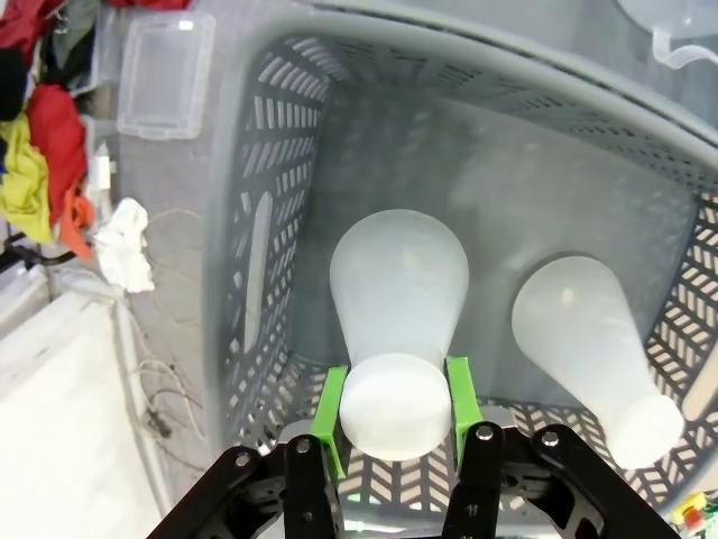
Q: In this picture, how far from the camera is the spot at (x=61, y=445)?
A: 100.7cm
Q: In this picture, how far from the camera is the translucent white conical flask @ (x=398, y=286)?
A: 17.7cm
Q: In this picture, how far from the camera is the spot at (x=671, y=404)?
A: 14.1cm
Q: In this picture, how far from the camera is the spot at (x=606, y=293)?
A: 21.6cm
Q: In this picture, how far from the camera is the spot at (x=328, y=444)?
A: 10.9cm
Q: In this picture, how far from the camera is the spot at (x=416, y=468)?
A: 22.6cm
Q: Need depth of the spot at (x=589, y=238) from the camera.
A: 24.7cm
